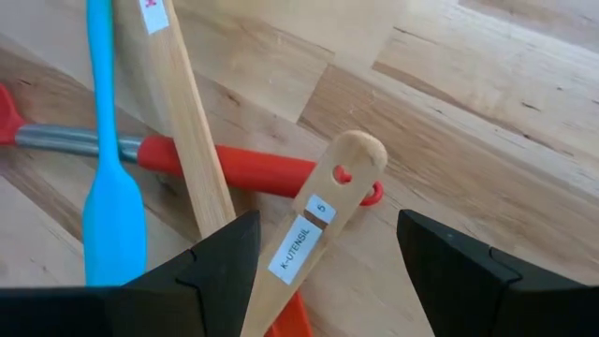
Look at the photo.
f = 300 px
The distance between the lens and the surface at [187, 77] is 14.7 cm.
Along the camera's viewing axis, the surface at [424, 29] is 15.5 cm out.
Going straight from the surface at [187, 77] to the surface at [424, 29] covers 12.2 cm.
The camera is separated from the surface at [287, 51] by 17.3 cm.
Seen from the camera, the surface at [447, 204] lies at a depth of 14.5 cm.
